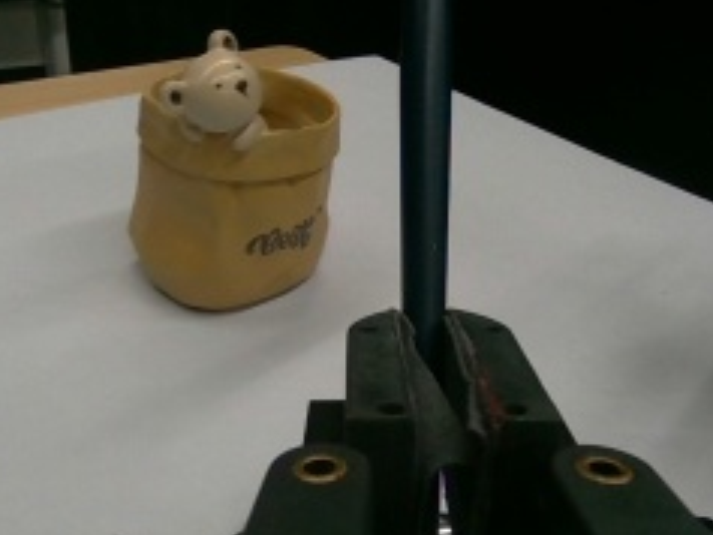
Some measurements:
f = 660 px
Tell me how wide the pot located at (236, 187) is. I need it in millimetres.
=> 73 mm
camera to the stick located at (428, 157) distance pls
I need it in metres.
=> 0.085 m
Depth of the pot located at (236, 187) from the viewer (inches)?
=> 9.4 in
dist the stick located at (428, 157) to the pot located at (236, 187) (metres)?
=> 0.166 m
